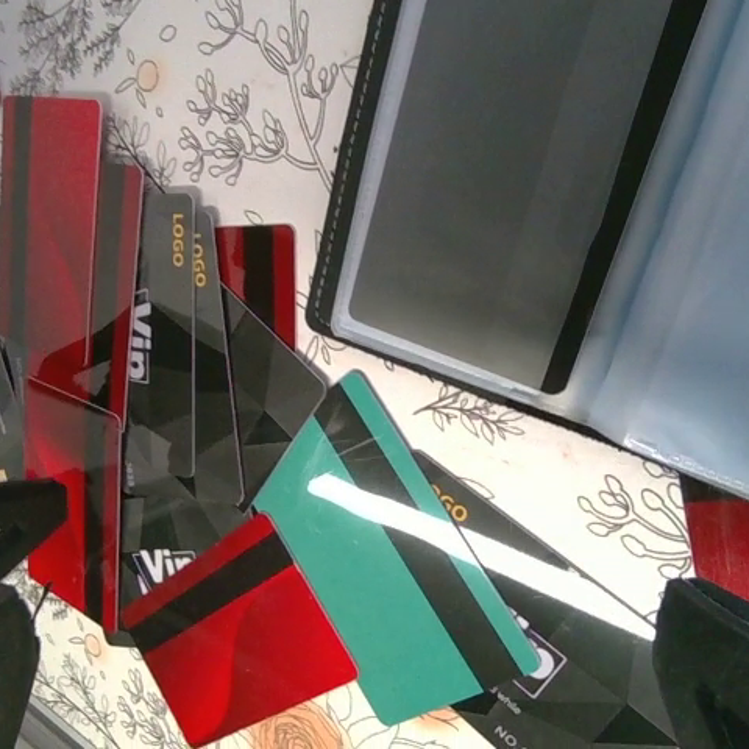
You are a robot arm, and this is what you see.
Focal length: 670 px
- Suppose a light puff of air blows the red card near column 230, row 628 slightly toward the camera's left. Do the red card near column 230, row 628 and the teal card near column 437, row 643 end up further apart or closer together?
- further apart
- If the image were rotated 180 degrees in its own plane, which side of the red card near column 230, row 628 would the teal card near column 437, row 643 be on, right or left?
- left
